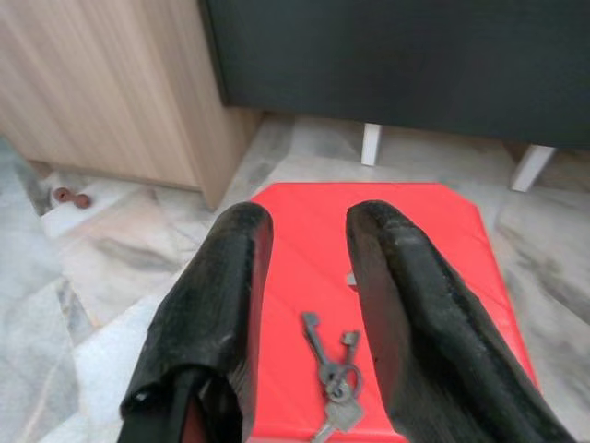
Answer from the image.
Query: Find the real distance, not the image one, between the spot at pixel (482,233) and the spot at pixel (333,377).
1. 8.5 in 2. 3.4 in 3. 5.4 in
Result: 1. 8.5 in
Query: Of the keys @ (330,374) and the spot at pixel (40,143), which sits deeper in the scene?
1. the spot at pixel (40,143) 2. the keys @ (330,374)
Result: 1. the spot at pixel (40,143)
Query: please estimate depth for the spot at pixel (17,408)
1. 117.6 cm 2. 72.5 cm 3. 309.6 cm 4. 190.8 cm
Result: 2. 72.5 cm
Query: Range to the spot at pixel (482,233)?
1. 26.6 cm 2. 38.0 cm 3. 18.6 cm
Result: 2. 38.0 cm
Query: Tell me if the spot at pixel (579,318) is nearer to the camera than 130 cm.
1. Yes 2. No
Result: 1. Yes
